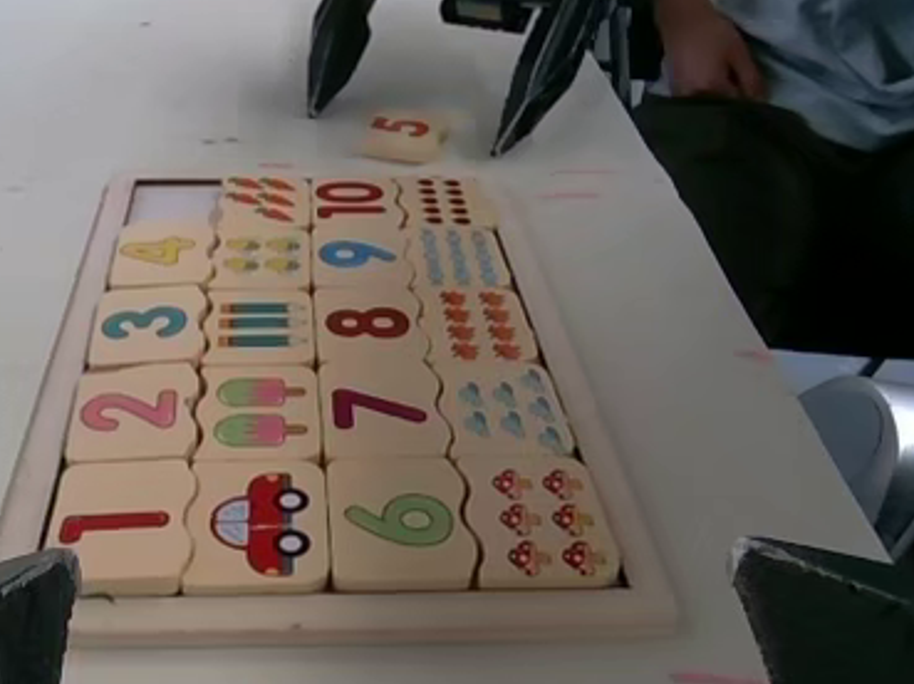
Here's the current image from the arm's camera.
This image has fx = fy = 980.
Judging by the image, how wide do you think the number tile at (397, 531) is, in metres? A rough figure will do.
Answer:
0.03 metres
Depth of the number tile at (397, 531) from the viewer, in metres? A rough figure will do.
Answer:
0.19 metres
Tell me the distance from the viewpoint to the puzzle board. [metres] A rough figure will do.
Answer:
0.22 metres
